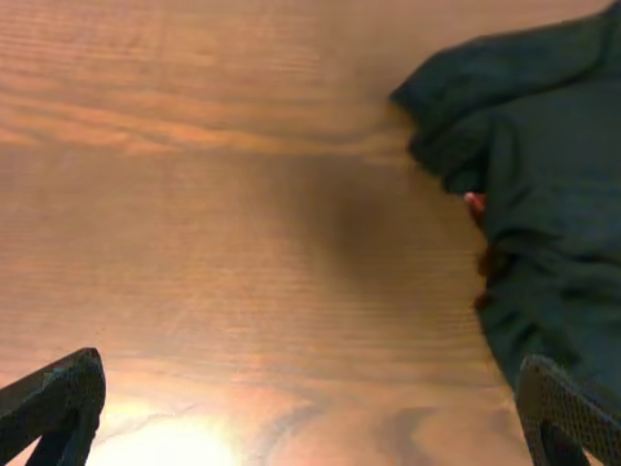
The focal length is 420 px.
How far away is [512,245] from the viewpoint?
0.288 m

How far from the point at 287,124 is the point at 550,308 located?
0.234 m

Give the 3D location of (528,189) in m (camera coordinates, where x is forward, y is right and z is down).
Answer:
(0.288, 0.150, -0.030)

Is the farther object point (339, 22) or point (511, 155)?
point (339, 22)

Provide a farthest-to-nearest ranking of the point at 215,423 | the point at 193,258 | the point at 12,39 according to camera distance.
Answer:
the point at 12,39 > the point at 193,258 > the point at 215,423

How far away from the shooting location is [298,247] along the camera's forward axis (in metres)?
0.310

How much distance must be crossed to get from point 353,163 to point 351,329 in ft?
0.417

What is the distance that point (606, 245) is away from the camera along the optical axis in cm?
29.8

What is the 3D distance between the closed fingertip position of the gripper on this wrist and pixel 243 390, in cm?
20.5

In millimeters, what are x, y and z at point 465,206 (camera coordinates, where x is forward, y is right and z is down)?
(329, 121, -21)

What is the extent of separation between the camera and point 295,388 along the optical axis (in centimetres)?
28.5

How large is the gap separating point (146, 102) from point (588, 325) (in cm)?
35.9

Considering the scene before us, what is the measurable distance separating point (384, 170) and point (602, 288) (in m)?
0.170

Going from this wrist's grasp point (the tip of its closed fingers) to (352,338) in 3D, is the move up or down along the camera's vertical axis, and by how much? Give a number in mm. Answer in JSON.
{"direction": "down", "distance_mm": 40}

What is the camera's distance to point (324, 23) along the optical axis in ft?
1.189

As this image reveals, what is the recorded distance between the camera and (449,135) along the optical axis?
0.298 m

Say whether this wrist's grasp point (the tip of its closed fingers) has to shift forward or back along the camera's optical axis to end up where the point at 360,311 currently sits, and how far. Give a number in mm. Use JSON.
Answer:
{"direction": "forward", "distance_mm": 207}

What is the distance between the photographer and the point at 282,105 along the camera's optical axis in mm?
339

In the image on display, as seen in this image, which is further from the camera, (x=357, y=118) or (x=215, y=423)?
(x=357, y=118)

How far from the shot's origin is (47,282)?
289mm

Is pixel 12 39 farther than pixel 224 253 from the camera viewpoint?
Yes

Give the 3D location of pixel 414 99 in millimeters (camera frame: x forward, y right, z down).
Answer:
(341, 85, -109)

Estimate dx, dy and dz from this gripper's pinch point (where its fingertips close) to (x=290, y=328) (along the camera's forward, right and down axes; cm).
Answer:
(20.0, -1.3, 3.2)

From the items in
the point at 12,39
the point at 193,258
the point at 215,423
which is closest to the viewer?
the point at 215,423

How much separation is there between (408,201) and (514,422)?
174 millimetres

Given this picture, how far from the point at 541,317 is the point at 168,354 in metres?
0.257

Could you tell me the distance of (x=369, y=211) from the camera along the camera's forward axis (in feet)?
1.055
